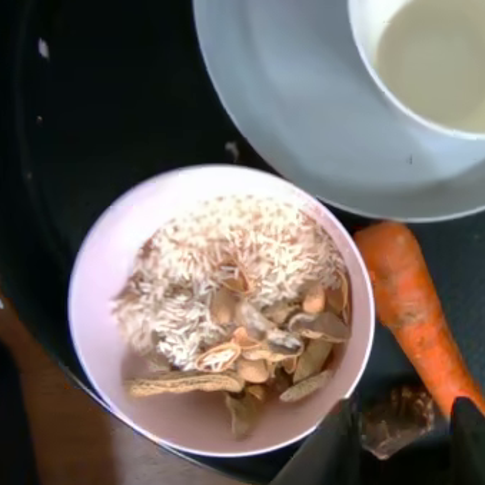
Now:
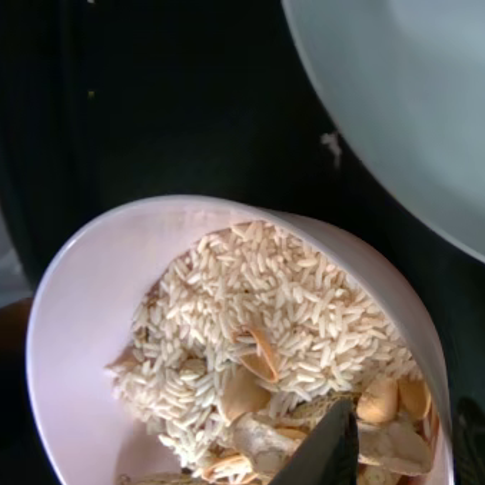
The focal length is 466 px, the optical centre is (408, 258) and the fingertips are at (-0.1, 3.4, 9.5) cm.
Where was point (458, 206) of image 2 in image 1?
[317, 179]
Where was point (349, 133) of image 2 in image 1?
[252, 141]
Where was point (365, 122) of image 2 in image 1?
[261, 135]
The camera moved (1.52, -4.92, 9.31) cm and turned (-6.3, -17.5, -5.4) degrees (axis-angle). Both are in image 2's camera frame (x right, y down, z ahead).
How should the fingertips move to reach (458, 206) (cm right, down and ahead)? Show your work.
Match in image 1: (317, 179)
Lens distortion: small
Corrected for the turn = (317, 179) rotated by (6.3, 17.5, 5.4) degrees = (471, 124)
Shift in y = 124 - 206 = -82 px
Pixels from centre = 124 - 258 = -134 px
Depth = (focal length * move down - pixels from centre * move ahead) / shift = (466 * (-4.92) - (-134) * 9.31) / (-82) = (-2292.72 - (-1247.54)) / (-82) = -1045.18 / (-82) = 12.7 cm
Right of the camera = (x - centre x) * depth / focal length = (458 - 408) * 12.7 / 466 = 1.4 cm
Down from the camera = (y - centre y) * depth / focal length = (206 - 258) * 12.7 / 466 = -1.4 cm
Offset = (right, down, depth) - fingertips = (1.4, -1.4, 12.7) - (-0.1, 3.4, 9.5) = (1.5, -4.8, 3.2) cm
Is that point where the fingertips would close? no
